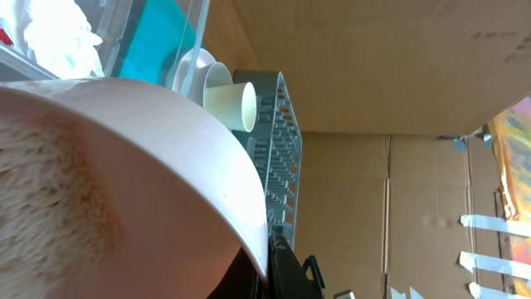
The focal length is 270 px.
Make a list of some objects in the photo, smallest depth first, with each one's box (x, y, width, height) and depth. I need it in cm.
white crumpled tissue: [0, 0, 105, 79], 18.8 cm
clear plastic container: [0, 0, 210, 96], 31.8 cm
teal sheet: [119, 0, 77, 86], 35.2 cm
white paper cup: [204, 82, 52, 50], 38.9 cm
brown cardboard box: [233, 0, 298, 135], 70.7 cm
gray plastic basket: [233, 71, 69, 177], 91.7 cm
brown cardboard box: [295, 133, 208, 166], 112.0 cm

